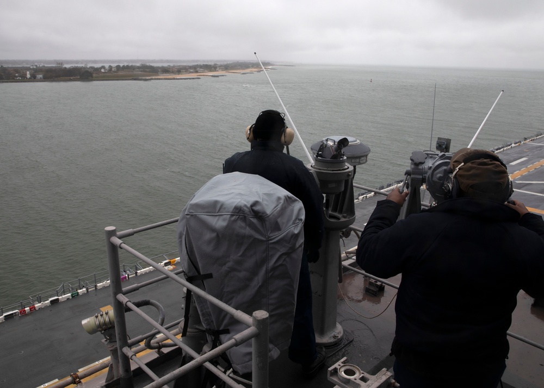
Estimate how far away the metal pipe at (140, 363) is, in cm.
301.8
